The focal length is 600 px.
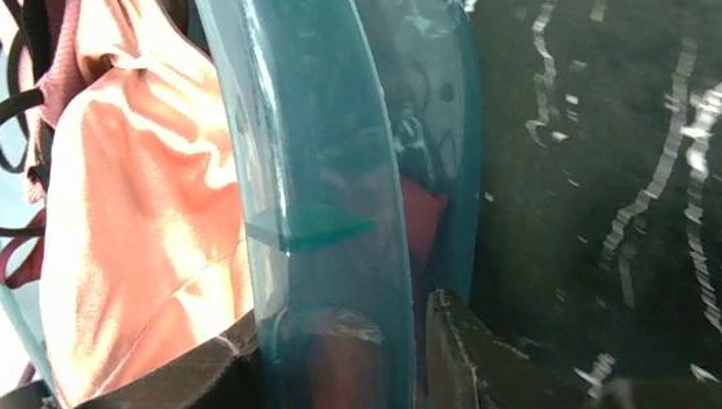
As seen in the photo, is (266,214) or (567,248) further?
(567,248)

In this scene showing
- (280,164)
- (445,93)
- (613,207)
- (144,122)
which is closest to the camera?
(280,164)

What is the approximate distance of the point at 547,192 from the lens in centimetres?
14.4

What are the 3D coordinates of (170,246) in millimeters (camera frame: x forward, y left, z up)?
(180, 57, -13)

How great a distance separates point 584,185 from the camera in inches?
5.32

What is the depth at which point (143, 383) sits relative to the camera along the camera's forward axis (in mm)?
86

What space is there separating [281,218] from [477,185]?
3.26 inches

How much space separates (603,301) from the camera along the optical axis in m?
0.136

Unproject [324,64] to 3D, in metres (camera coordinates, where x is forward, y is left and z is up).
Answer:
(0.090, 0.005, 0.021)

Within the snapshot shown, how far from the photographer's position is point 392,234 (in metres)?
0.099

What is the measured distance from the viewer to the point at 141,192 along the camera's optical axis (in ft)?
0.597

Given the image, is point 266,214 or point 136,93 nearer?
point 266,214

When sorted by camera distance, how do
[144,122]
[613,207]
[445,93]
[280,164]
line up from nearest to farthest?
1. [280,164]
2. [613,207]
3. [445,93]
4. [144,122]

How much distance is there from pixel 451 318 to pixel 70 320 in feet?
0.402

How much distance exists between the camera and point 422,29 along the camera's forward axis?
14.9 centimetres

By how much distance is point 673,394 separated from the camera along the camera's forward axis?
3.3 centimetres

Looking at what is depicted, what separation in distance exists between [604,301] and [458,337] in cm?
5.1

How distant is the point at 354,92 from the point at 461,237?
0.260 ft

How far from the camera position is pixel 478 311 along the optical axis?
0.175m

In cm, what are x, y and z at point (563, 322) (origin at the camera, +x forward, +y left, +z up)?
(14.8, -5.2, -3.0)

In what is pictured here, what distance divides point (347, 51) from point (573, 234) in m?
0.078

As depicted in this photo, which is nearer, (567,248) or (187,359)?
(187,359)
